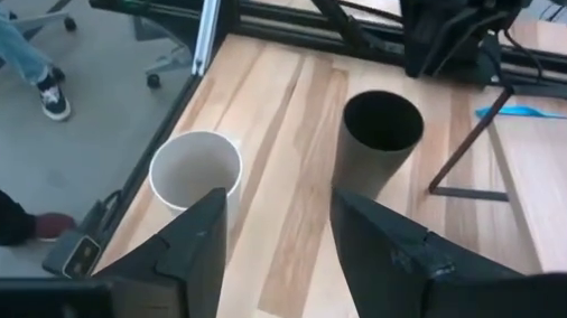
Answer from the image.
**left/right distance from the fingertips to the black cup
Measure in centimeters.**
Measured sideways from the fingers, the position of the black cup is 13.4 centimetres right.

**How far laterally do the gripper fingers have to travel to be aligned with the white mug (centimeters)?**
The lateral move that lines the hand up with the white mug is 6.2 centimetres left.

**Question for the scene: gripper goes 12 centimetres ahead in its facing direction — is the black cup still beyond it? Write 1 for yes and 0 for no.**
1

